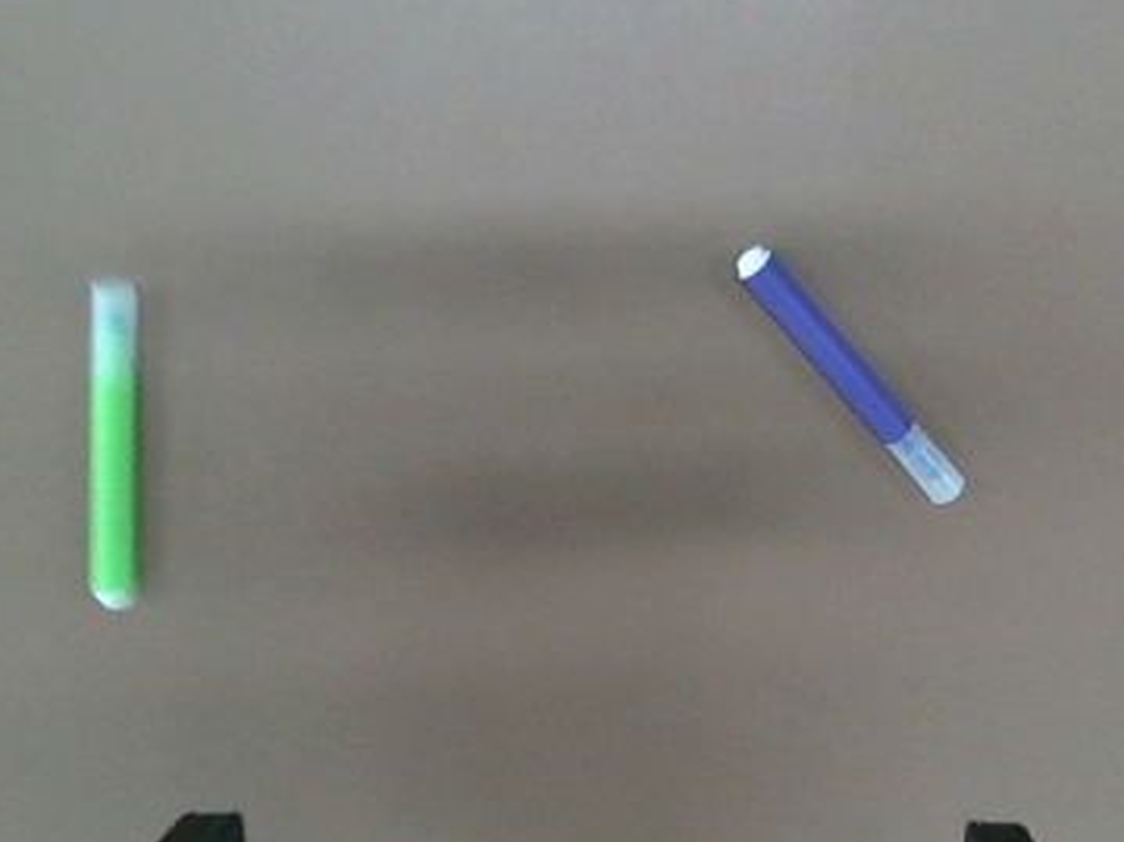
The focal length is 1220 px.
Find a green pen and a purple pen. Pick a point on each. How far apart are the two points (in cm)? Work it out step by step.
Green pen: at (117, 305), depth ≈ 46.4 cm
Purple pen: at (762, 273), depth ≈ 46.7 cm
Gap across the image ≈ 24.8 cm
Depth gap = 46.7 - 46.4 = 0.3 cm
Distance = √(gap across the image² + depth gap²) = √(24.8² + 0.3²) = 24.8 cm
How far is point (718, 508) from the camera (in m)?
0.501
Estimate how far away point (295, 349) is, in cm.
47.4
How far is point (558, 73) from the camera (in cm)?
44.9
